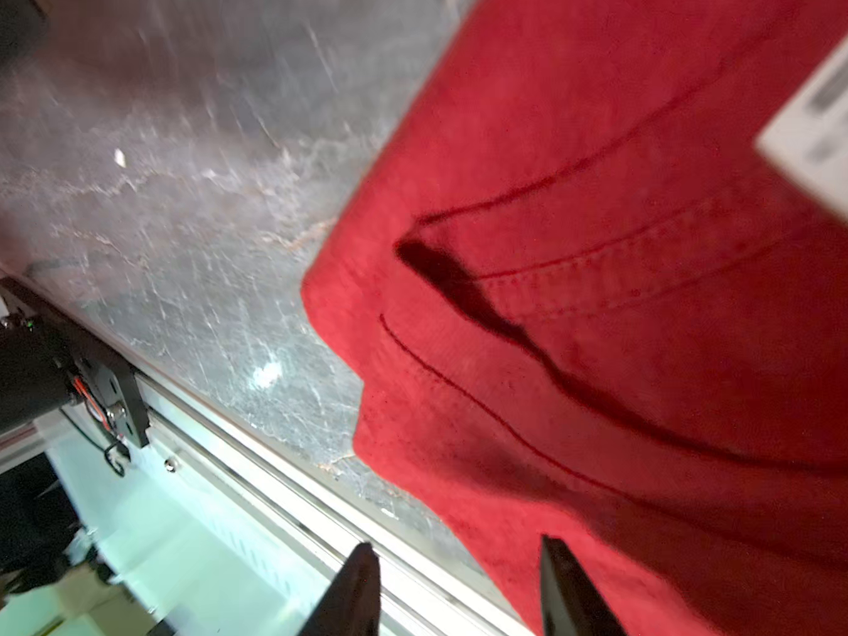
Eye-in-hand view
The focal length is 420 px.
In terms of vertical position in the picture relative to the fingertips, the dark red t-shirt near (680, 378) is further up.
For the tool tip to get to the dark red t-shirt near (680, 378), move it 4.6 cm to the right, 4.0 cm up and 1.1 cm forward.
